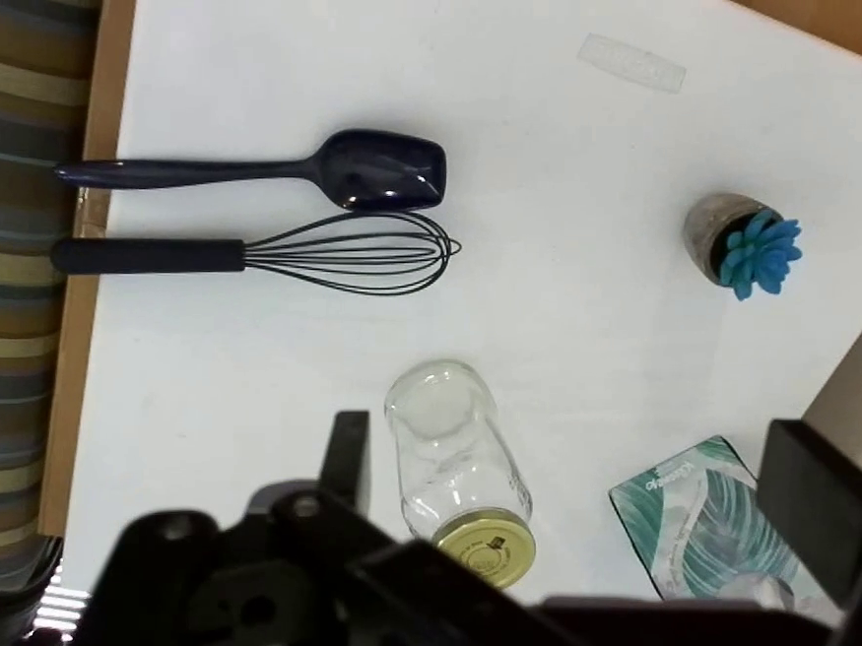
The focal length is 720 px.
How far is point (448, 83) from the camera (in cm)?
46.5
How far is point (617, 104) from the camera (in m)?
0.49
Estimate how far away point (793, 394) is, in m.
0.66
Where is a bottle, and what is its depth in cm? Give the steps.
Pixel: (452, 463)
Endpoints: (401, 499), (512, 456)
Size in pixels = √((512 - 401)² + (499 - 456)²) = 119 px
Actual size ≈ 7.9 cm
Distance from the camera = focal length · actual size / size in pixels = 720 · 7.9 / 119 = 47.8 cm
